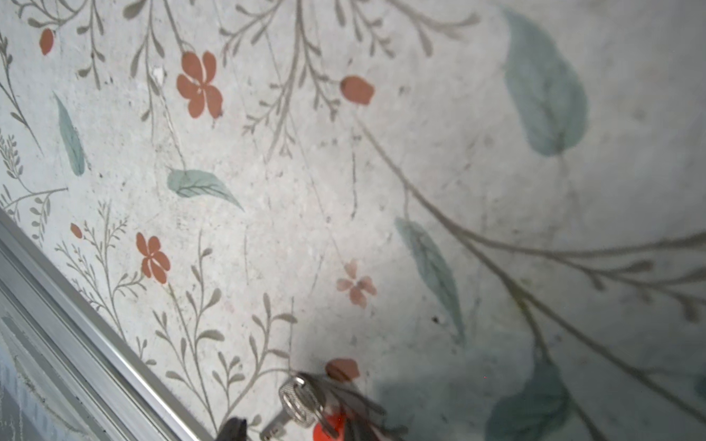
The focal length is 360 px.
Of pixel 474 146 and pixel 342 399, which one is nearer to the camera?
pixel 474 146

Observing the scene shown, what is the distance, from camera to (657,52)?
66 mm

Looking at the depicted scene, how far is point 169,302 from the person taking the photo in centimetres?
12.5

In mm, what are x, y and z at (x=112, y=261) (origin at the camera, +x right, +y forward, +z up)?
(-100, 133, -16)

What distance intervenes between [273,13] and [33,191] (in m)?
0.15

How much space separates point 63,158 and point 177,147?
0.07 m

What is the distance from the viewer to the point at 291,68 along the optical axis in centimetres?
8.8

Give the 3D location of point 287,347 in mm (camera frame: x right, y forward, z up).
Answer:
(-21, 108, -38)

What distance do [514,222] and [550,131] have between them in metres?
0.02

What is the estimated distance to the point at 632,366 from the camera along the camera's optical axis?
0.253 feet

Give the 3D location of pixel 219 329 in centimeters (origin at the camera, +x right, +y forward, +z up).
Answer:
(-4.8, 11.8, -3.6)

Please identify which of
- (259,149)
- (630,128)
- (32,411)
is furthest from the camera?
(32,411)

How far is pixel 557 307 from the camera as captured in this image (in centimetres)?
7.9

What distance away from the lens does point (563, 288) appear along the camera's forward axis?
78 millimetres

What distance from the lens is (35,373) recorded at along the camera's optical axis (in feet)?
0.59

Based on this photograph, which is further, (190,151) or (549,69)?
(190,151)

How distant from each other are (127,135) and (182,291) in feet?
0.18

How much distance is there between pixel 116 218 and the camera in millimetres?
126

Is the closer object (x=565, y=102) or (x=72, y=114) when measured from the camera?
(x=565, y=102)

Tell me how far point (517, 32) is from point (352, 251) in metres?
0.05

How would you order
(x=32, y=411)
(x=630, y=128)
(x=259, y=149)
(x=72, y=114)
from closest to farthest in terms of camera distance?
(x=630, y=128) → (x=259, y=149) → (x=72, y=114) → (x=32, y=411)

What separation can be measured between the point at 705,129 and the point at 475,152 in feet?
0.11

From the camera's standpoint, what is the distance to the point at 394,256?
89mm
